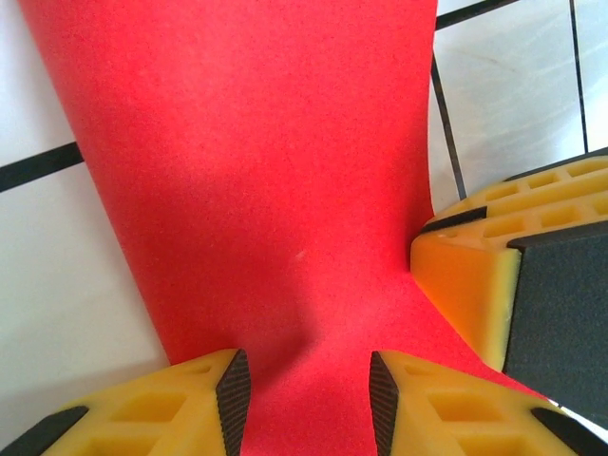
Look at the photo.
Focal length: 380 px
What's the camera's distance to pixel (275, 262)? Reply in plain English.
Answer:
0.10 metres.
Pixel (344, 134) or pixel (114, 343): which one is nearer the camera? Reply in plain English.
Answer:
It looks like pixel (114, 343) is nearer.
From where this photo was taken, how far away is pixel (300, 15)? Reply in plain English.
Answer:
Roughly 0.09 metres.
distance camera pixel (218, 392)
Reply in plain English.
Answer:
Pixel (218, 392) sits about 0.07 metres away.
